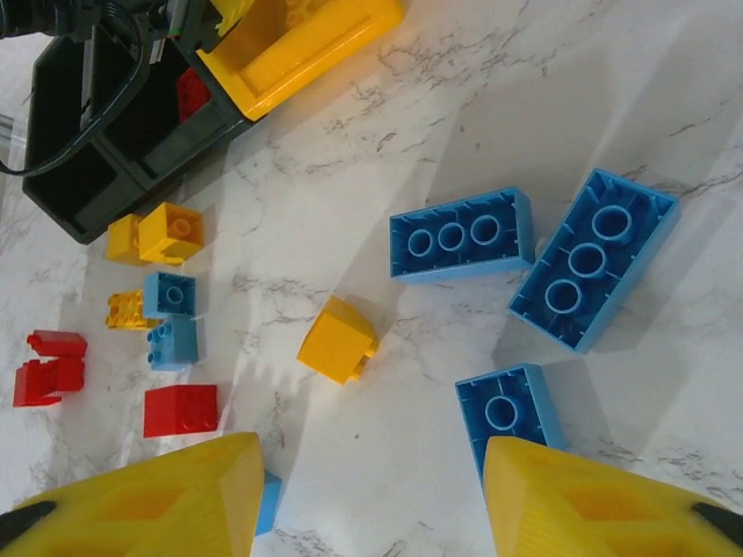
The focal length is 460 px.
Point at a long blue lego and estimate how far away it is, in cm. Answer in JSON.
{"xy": [504, 403], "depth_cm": 18.4}
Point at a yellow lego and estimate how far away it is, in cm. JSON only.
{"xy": [341, 341], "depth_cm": 23.2}
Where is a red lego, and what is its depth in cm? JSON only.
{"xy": [179, 409], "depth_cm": 29.2}
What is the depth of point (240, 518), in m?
0.080
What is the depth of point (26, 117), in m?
0.705
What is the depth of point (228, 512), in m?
0.074
